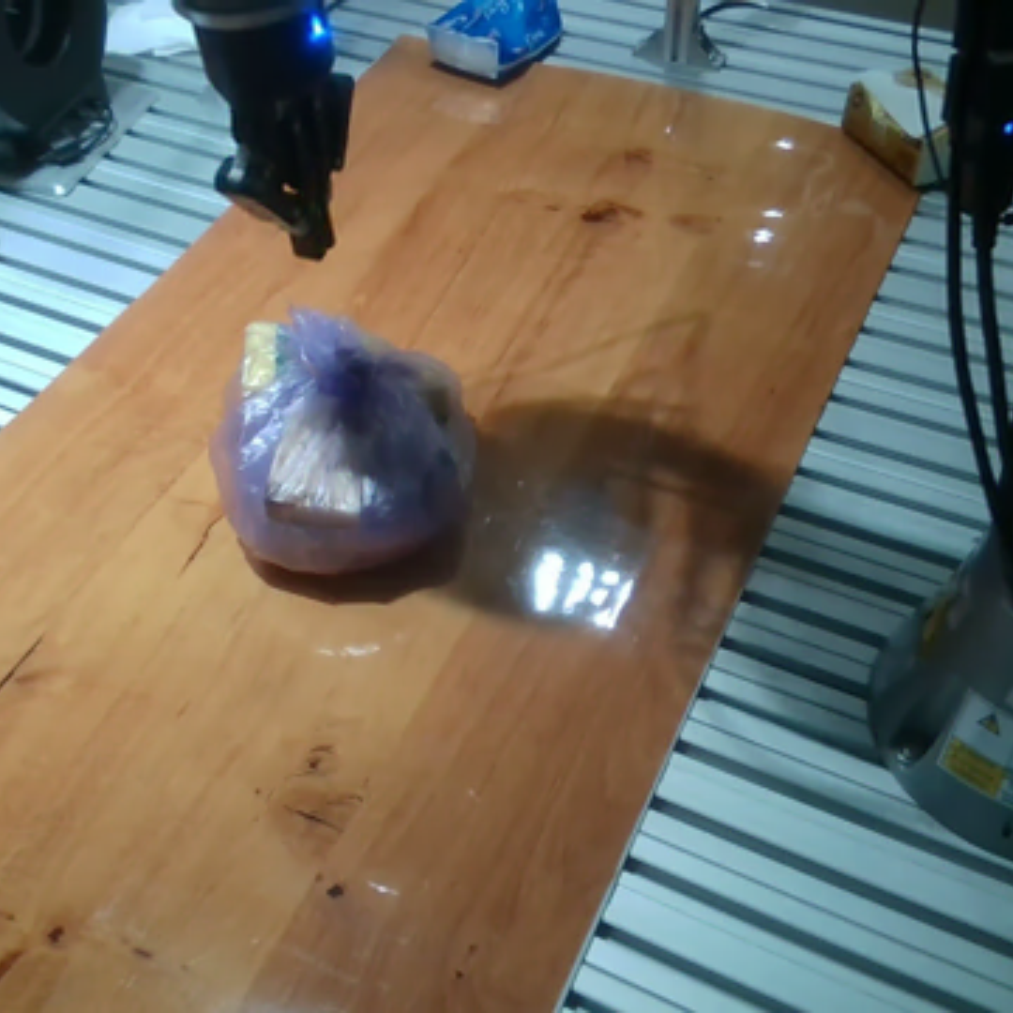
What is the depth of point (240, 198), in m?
0.758
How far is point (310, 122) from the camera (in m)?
0.776
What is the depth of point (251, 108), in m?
0.727
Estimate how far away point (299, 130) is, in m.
0.754
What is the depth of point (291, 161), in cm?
76.7
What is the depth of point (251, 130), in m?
0.738
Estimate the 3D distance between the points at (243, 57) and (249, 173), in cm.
6.3
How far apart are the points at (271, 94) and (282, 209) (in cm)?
7.4
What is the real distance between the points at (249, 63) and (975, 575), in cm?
48.6
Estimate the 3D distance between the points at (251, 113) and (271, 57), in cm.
3.7
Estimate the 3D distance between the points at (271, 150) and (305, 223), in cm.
6.6
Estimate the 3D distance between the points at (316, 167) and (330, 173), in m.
0.012
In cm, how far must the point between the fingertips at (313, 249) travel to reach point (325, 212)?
2.7
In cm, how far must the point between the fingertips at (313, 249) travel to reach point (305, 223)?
3.5
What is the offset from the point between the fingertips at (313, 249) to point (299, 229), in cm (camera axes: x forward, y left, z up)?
-3.6, 0.4, 0.5
